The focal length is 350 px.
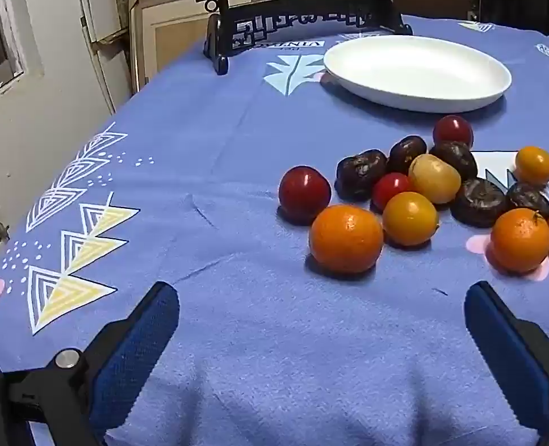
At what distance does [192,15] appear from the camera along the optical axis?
125.1cm

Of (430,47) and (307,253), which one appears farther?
(430,47)

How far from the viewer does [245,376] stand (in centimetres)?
17.1

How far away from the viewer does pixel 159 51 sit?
137.5cm

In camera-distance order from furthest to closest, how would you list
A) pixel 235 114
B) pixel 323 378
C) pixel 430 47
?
pixel 430 47, pixel 235 114, pixel 323 378

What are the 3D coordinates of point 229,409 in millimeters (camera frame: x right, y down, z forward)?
(-25, 95, 160)

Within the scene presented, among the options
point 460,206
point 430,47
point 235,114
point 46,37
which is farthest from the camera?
point 46,37

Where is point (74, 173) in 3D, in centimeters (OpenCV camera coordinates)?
(-22.8, -4.9, 34.5)

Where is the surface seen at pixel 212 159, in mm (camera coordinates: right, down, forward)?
(-62, -62, 339)

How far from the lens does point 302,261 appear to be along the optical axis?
235 millimetres

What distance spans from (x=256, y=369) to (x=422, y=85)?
0.41 meters

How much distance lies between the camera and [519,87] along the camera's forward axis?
39.4cm

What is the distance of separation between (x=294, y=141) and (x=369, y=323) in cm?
21.3

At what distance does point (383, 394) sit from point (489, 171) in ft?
0.77

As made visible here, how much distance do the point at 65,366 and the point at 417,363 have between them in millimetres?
156

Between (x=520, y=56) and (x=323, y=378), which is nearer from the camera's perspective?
(x=323, y=378)

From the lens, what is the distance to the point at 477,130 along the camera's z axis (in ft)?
1.07

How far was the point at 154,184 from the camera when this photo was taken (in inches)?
12.52

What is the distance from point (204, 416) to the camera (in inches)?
6.32

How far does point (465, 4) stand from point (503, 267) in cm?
135.5

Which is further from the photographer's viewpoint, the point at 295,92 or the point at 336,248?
the point at 295,92

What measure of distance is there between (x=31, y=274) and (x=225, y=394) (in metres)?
0.20

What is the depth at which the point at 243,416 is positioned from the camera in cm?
15.6
